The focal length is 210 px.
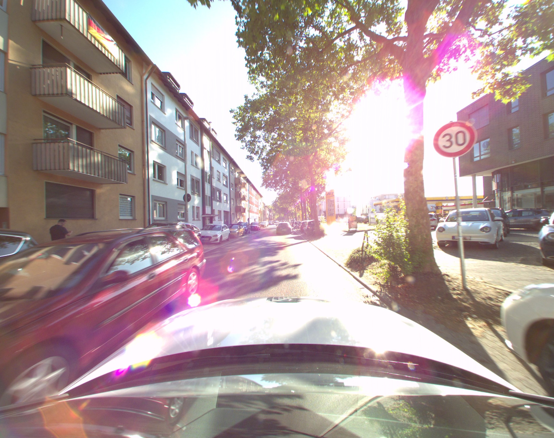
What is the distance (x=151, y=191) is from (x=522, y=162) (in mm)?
30279

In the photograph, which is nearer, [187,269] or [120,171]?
[187,269]

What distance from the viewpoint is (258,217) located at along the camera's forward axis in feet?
257

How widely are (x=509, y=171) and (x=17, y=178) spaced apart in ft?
107

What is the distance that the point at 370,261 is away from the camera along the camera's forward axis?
6390 mm

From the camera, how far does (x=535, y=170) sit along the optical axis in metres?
17.3

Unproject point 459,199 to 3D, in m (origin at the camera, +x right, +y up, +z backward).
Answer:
(36.18, 3.59, -41.99)

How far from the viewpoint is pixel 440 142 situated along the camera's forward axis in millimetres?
3600

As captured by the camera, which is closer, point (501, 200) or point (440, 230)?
point (440, 230)

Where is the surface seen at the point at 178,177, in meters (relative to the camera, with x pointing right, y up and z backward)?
(-9.24, 3.58, -18.77)

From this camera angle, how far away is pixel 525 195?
738 inches

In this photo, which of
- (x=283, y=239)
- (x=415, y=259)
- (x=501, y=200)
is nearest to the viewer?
(x=415, y=259)

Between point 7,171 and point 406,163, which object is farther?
point 7,171

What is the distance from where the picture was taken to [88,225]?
9850mm

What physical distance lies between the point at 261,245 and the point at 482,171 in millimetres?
24265

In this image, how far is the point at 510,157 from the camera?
18381mm

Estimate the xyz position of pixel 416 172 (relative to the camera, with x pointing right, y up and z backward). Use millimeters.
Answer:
(2907, 951, -4447)

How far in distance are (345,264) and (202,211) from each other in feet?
65.9

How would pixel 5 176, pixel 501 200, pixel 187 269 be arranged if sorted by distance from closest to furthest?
pixel 187 269, pixel 5 176, pixel 501 200

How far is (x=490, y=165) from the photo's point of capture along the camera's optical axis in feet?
66.1

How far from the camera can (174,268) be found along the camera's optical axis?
3.46 meters

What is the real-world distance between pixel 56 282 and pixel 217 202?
2746 cm

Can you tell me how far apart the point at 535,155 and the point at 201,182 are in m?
30.2
